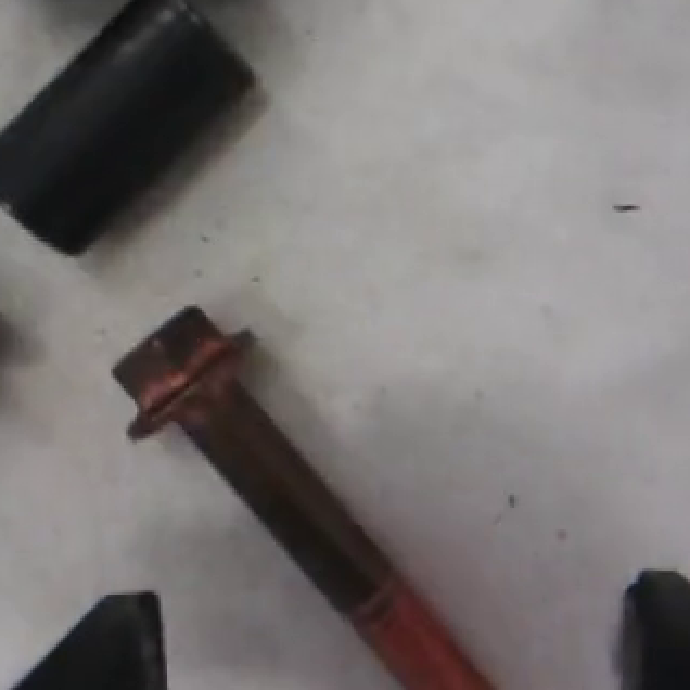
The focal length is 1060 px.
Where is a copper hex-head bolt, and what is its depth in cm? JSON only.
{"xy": [179, 380], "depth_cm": 13.6}
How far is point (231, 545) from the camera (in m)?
0.153
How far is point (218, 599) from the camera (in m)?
0.153
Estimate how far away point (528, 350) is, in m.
0.151
